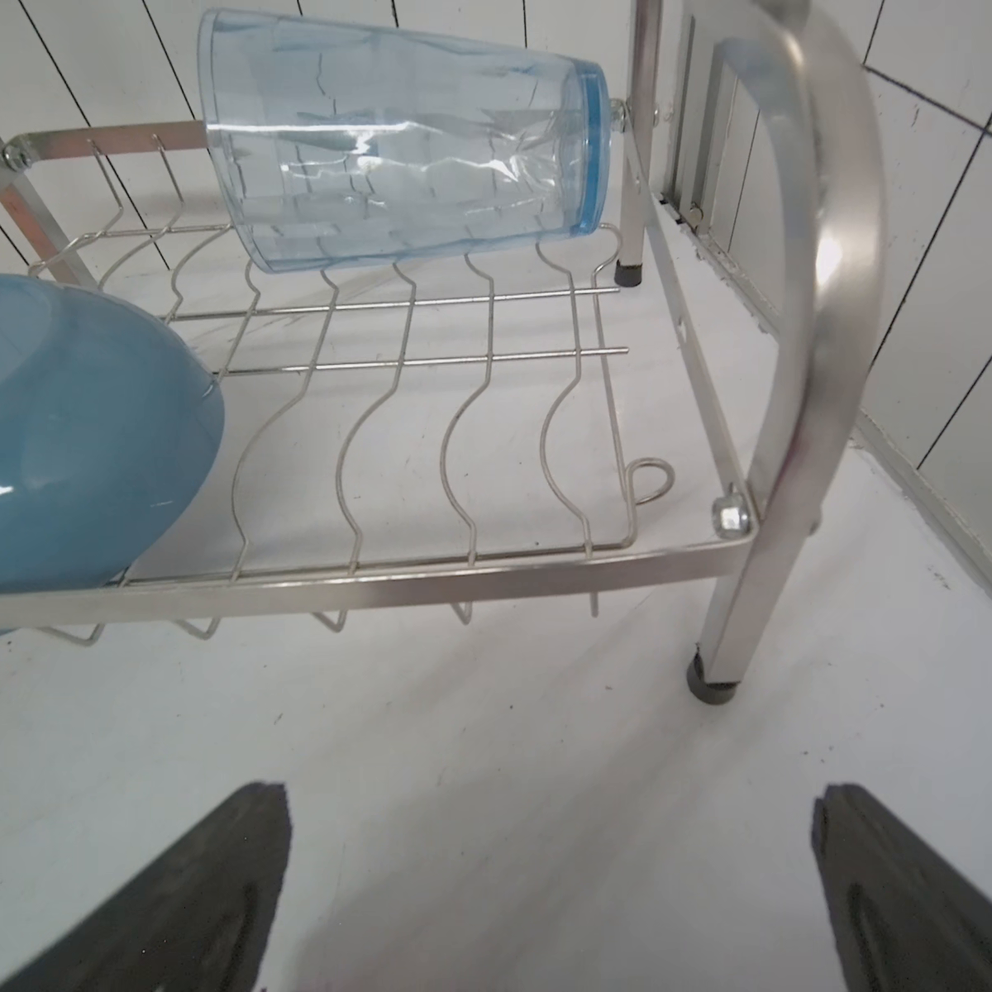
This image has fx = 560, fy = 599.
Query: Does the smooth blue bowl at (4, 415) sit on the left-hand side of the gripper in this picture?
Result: yep
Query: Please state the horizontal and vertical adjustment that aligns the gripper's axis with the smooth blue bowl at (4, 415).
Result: Shift 5.5in to the left and 1.7in up.
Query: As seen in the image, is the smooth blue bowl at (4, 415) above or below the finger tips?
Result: The smooth blue bowl at (4, 415) appears above the finger tips in the image.
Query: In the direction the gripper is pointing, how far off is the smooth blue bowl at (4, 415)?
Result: Roughly 2.7in ahead of the tips.
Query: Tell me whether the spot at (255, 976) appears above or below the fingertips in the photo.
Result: The spot at (255, 976) appears below the fingertips in the photo.
